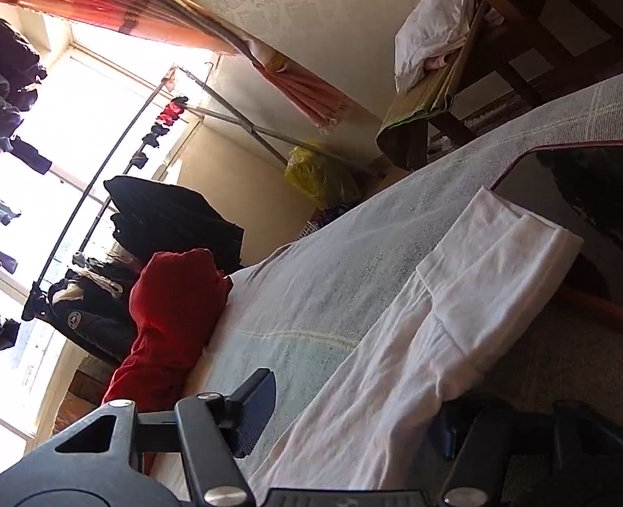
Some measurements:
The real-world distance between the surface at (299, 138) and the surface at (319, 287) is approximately 2.00 m.
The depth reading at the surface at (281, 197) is 2.59 m.
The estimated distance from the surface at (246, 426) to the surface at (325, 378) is 0.12 m.
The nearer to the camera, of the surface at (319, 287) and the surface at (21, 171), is the surface at (319, 287).
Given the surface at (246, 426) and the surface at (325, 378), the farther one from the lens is the surface at (325, 378).
